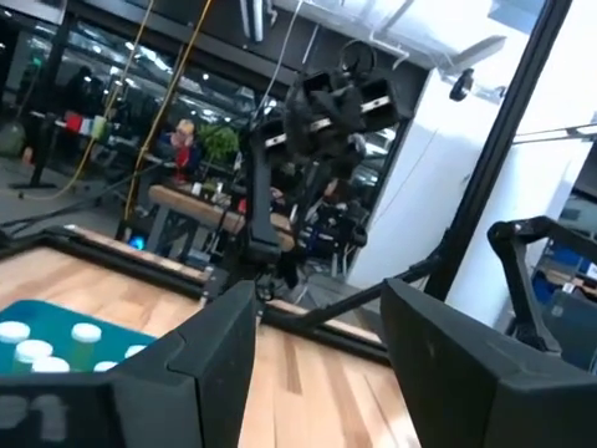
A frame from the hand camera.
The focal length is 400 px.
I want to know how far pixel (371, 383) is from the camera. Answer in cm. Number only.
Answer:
69.7
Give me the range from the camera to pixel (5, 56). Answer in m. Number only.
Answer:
4.555
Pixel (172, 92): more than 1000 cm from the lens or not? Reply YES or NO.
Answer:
NO
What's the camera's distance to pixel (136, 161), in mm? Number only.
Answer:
4723
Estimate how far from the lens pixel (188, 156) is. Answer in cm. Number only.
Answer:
378.7
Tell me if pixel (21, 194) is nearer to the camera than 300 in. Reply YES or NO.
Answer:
YES
